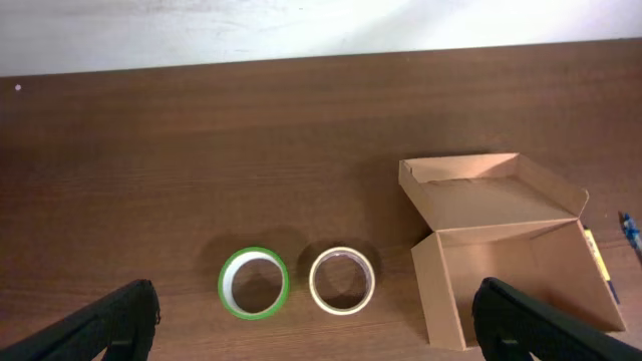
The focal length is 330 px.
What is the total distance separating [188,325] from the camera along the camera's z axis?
0.437 metres

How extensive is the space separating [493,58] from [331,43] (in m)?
0.329

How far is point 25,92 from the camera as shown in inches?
22.67

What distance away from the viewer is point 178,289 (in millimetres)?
454

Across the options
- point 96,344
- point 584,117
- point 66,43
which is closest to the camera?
point 96,344

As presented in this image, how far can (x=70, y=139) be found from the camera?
21.34 inches

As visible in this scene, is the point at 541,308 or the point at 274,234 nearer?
the point at 541,308

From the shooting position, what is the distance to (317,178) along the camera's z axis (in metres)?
0.531

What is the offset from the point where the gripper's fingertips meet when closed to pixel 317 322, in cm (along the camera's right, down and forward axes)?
(-0.6, 15.9, 35.0)

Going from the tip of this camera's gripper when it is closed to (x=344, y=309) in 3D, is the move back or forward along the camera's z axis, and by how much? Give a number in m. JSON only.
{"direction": "forward", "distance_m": 0.339}

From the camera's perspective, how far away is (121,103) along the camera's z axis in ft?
1.884

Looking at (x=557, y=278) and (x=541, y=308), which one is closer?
(x=541, y=308)

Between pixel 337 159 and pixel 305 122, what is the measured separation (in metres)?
0.091

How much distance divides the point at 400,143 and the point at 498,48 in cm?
32.2

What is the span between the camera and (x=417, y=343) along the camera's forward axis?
1.441ft

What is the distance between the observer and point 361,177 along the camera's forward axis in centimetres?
53.5

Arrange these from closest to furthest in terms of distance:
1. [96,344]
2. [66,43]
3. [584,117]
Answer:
[96,344] < [66,43] < [584,117]

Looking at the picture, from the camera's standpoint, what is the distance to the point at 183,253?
47.5 centimetres

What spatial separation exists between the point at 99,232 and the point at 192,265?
0.152 metres

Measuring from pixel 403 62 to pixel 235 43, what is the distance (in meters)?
0.321

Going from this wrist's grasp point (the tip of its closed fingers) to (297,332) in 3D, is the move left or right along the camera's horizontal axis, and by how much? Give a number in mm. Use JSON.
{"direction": "left", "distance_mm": 33}

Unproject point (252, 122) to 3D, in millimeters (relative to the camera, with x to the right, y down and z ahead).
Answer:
(-122, -102, 569)

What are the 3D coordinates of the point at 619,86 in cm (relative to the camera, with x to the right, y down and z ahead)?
(58.5, -18.7, 63.6)

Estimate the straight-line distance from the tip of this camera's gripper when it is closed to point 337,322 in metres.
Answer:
0.386

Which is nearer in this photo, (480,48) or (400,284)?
(400,284)

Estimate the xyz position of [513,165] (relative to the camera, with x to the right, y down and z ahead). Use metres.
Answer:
(0.307, -0.025, 0.522)

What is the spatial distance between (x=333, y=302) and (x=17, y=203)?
50.4 cm
